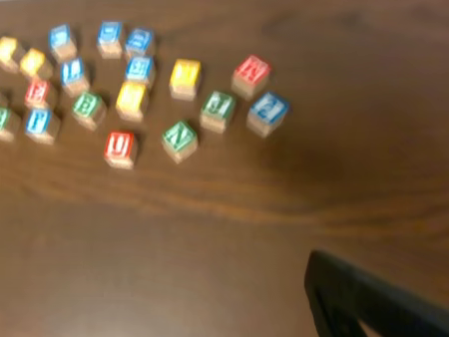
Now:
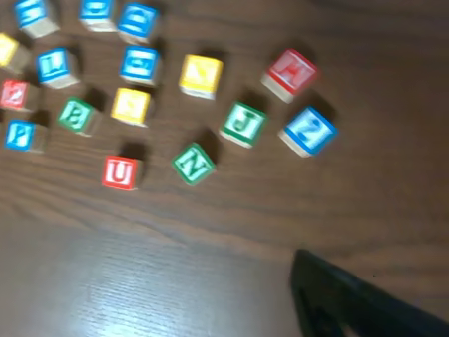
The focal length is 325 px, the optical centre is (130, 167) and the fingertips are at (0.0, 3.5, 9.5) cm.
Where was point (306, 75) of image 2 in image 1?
[263, 69]
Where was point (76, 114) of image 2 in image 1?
[87, 101]
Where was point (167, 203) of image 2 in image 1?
[157, 177]
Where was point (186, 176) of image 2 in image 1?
[173, 145]
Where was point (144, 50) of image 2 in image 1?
[142, 58]
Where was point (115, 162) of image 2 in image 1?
[116, 135]
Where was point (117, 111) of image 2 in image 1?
[120, 102]
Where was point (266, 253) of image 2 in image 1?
[243, 216]
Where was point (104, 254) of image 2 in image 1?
[100, 225]
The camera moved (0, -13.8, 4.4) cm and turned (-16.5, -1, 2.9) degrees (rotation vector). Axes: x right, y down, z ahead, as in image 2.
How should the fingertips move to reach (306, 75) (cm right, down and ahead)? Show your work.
In image 1: (263, 69)
Lens distortion: small
Corrected for the turn = (263, 69) rotated by (16.5, 1, -2.9) degrees = (282, -56)
Disparity in y = -56 - 75 = -131 px
Pixels from centre = -56 - 167 = -223 px
Depth = (focal length × move down - pixels from centre × move ahead) / disparity = (325 × (-13.8) - (-223) × 4.4) / (-131) = (-4485 - (-981.2)) / (-131) = -3503.8 / (-131) = 26.7 cm
Right of the camera ≈ 14.6 cm
Down from the camera ≈ -7.7 cm
From the fingertips = (right, down, depth) - fingertips = (14.6, -7.7, 26.7) - (0.0, 3.5, 9.5) = (14.6, -11.2, 17.2) cm
Is that point where the fingertips would close? no
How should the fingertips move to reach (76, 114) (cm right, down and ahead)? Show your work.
In image 1: (87, 101)
Lens distortion: small
Corrected for the turn = (87, 101) rotated by (16.5, 1, -2.9) degrees = (82, -3)
Disparity in y = -3 - 114 = -117 px
Pixels from centre = -3 - 167 = -170 px
Depth = (focal length × move down - pixels from centre × move ahead) / disparity = (325 × (-13.8) - (-170) × 4.4) / (-117) = (-4485 - (-748)) / (-117) = -3737 / (-117) = 31.9 cm
Right of the camera = (x - centre x) × depth / focal length = (76 - 130) × 31.9 / 325 = -5.3 cm
Down from the camera = (y - centre y) × depth / focal length = (114 - 167) × 31.9 / 325 = -5.2 cm
From the fingertips = (right, down, depth) - fingertips = (-5.3, -5.2, 31.9) - (0.0, 3.5, 9.5) = (-5.3, -8.7, 22.4) cm
Is that point where the fingertips would close? no
